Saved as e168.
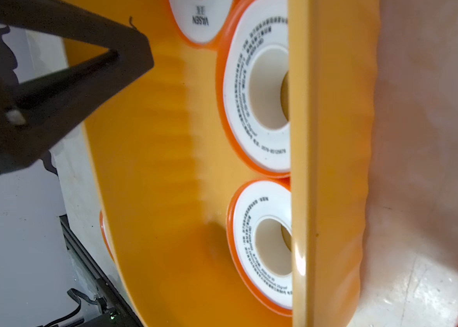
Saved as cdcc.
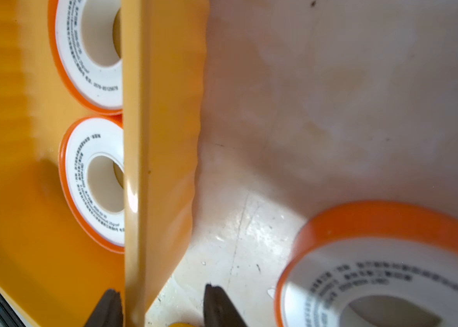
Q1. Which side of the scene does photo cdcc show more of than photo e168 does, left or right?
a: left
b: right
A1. b

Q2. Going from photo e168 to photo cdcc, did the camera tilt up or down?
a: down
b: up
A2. a

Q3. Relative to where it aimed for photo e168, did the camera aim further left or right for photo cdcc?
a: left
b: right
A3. b

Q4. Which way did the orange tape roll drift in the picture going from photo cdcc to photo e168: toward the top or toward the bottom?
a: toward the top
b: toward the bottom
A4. b

